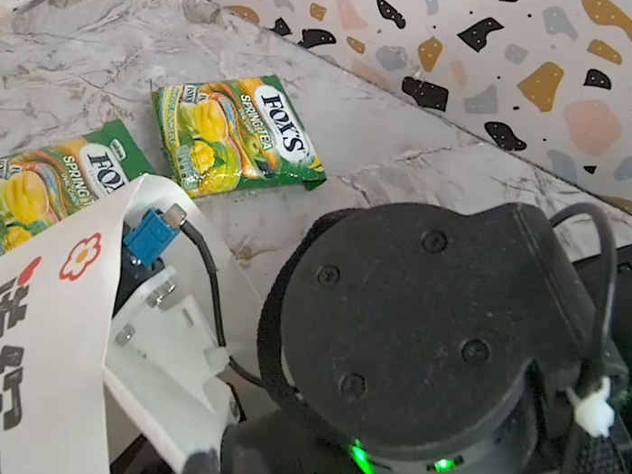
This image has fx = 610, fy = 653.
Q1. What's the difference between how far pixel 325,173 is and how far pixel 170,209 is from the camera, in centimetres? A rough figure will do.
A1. About 38 centimetres.

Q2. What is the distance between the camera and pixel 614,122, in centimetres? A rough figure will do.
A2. About 68 centimetres.

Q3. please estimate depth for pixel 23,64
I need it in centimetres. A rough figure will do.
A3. About 59 centimetres.

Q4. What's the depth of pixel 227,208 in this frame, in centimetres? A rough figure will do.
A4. About 55 centimetres.

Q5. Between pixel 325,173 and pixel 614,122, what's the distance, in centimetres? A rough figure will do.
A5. About 32 centimetres.

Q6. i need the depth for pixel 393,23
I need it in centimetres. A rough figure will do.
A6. About 71 centimetres.

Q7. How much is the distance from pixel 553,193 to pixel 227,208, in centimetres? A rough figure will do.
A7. About 34 centimetres.

